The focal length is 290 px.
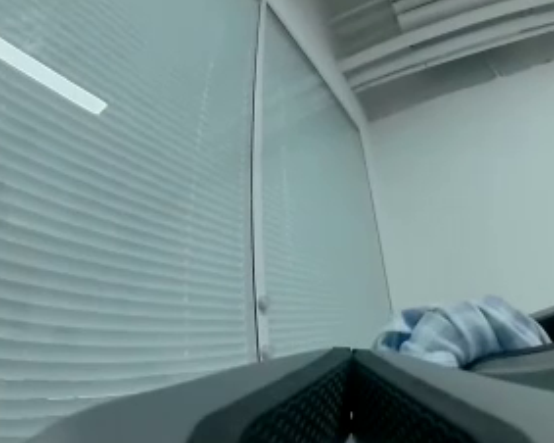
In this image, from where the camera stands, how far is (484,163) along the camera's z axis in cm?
141.6

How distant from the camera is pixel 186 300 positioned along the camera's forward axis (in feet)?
1.70

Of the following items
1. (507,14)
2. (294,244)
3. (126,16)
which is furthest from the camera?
(507,14)

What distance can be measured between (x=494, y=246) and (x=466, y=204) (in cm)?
28.1

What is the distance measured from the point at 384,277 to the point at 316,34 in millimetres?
1474

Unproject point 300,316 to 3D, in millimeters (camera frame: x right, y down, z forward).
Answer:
(57, 254, 774)

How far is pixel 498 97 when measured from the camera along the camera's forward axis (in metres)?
1.48

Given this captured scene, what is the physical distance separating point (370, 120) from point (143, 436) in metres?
2.18

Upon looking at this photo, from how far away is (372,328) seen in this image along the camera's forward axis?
1159mm

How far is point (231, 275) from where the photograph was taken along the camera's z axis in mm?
624

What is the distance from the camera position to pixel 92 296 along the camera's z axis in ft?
1.29

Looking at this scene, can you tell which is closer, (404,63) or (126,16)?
(126,16)

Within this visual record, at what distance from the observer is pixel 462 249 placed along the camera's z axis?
53.11 inches

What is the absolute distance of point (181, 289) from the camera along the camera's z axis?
51.7 centimetres

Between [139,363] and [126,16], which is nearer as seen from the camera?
[139,363]

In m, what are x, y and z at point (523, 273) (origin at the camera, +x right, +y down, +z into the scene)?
(1.210, 0.275, 1.133)

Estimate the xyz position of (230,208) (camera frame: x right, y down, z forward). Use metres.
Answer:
(-0.105, -0.028, 0.673)

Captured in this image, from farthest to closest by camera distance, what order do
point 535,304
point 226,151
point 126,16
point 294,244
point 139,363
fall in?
point 535,304
point 294,244
point 226,151
point 126,16
point 139,363

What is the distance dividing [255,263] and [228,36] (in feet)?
2.21

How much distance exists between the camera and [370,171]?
1.79 metres

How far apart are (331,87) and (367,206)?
0.71 m

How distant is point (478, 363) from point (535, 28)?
2.29 metres

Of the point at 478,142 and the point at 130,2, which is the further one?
the point at 478,142
